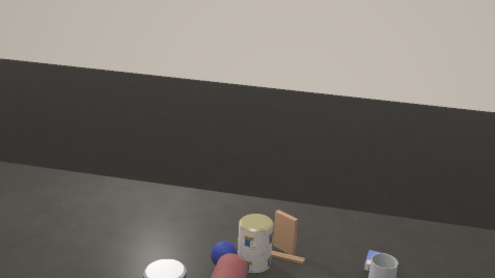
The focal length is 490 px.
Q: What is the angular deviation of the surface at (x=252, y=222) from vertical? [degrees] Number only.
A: 90
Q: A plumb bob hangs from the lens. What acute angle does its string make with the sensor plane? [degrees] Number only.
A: 21
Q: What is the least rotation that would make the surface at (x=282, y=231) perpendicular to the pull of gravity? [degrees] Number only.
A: 90
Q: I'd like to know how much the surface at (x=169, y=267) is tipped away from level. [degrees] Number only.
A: 0
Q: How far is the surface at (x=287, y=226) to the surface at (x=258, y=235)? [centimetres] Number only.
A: 11.3
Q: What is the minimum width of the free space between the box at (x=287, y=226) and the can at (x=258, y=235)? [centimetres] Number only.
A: 5.0
